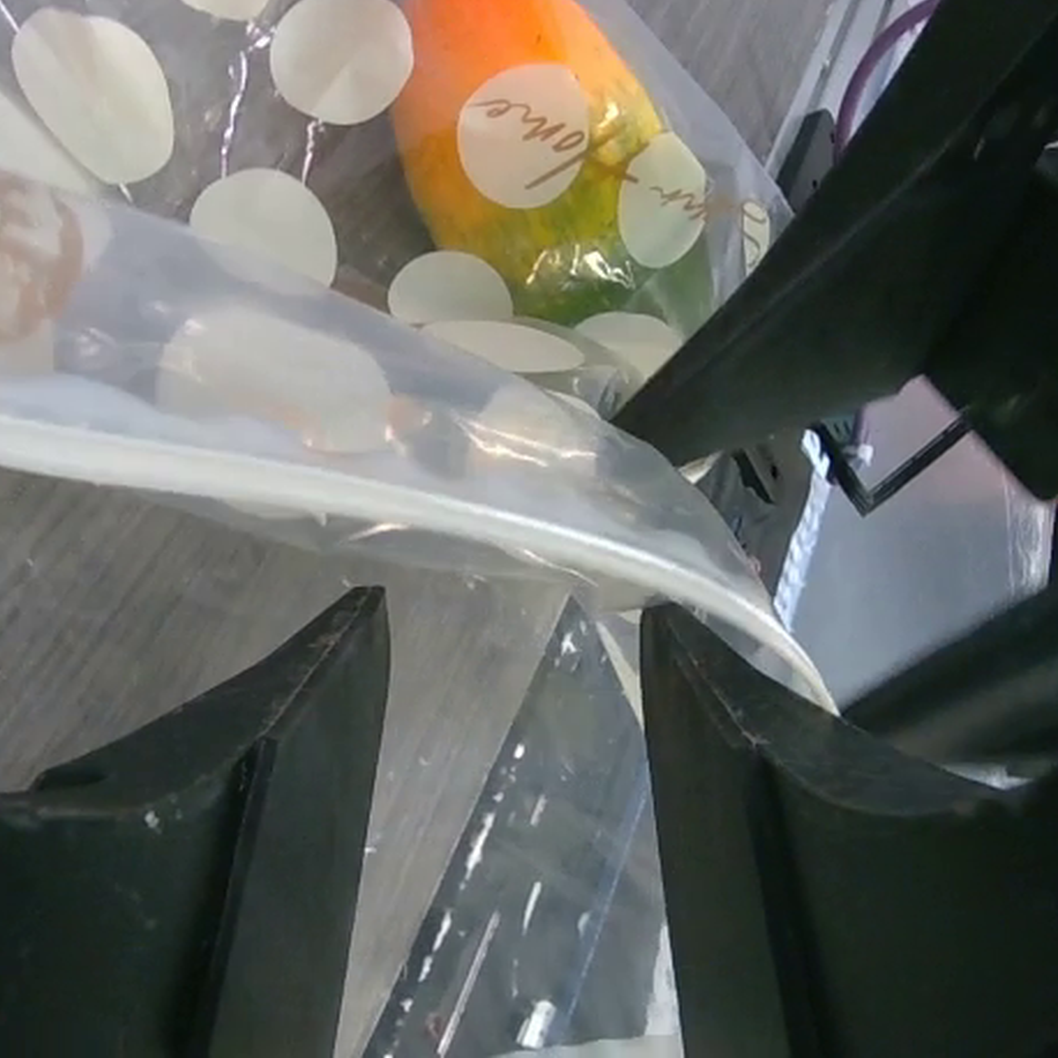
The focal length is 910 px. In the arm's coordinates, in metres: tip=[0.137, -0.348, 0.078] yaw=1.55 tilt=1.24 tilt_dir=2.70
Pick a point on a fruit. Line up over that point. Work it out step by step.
Fruit: pixel (520, 121)
Where the gripper would land: (276, 616)
Gap right in the picture ≈ 0.015 m
Gap up in the picture ≈ 0.100 m
Picture right, in the arm's axes = (cos(yaw), sin(yaw)) = (cos(1.55), sin(1.55)) = (0.021, 1.000)
Picture up, in the arm's axes = (-sin(yaw), cos(yaw)) = (-1.000, 0.021)
Move = gap right × picture right + gap up × picture up = 0.015 × (0.021, 1.000) + 0.100 × (-1.000, 0.021) = (-0.100, 0.017) m
Target = tip + move = (0.137, -0.348) + (-0.100, 0.017) = (0.037, -0.331) m
Length of the move = √((-0.100)² + 0.017²) = 0.101 m
Lined up before moving (within 0.02 m)? 0.101 ≥ 0.02, so no
